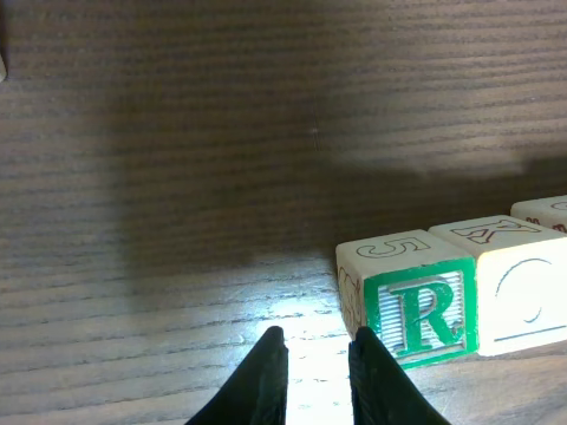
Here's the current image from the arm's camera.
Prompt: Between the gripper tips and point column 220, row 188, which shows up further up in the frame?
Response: In the frame, point column 220, row 188 appears further up.

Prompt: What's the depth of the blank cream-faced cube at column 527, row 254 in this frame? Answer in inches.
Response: Maybe 3.9 inches.

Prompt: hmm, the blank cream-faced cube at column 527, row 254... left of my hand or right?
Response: Easy: right.

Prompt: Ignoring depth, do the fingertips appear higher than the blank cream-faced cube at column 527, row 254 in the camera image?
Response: No.

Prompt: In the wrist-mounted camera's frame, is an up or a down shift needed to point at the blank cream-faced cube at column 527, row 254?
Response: Head up to aim at the blank cream-faced cube at column 527, row 254.

